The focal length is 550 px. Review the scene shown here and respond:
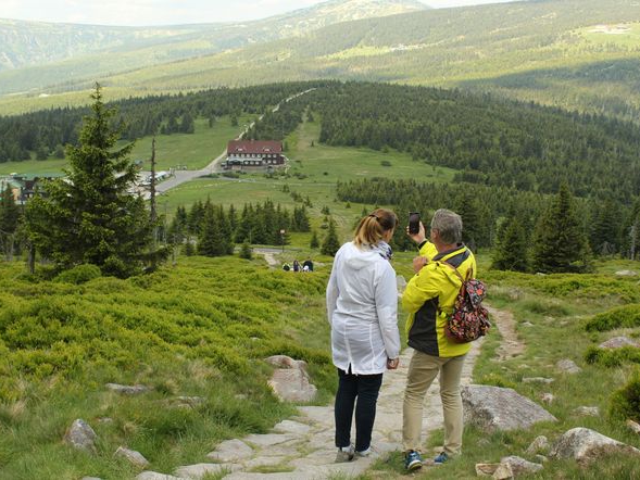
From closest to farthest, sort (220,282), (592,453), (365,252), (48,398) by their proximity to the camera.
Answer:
(592,453), (365,252), (48,398), (220,282)

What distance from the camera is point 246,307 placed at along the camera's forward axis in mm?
18851

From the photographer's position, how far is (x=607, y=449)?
234 inches

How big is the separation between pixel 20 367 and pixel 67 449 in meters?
3.51

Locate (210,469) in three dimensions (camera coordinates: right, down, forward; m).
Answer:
(-1.36, 2.84, 6.75)

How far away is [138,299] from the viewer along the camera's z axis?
16.3 m

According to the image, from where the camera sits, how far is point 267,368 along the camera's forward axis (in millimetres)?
11534

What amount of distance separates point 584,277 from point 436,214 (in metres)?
36.9

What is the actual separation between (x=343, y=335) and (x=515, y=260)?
55.3 metres

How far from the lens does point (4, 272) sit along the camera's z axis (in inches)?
1441

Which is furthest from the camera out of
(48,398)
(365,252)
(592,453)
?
(48,398)

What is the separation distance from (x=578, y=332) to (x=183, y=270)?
71.8 ft

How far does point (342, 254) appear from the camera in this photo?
283 inches

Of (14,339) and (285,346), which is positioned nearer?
(14,339)

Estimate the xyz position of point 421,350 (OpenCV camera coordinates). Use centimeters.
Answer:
(133, 145, 719)

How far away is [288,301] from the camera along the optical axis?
23691mm

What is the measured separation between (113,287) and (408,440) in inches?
595

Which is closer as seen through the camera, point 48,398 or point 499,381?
point 48,398

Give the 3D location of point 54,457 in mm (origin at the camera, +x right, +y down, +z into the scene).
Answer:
(-3091, 2541, 6372)

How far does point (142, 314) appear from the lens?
13951 millimetres

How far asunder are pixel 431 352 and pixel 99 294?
12.5m

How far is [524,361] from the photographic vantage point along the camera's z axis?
15.8 m

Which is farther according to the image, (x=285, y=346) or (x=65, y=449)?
(x=285, y=346)
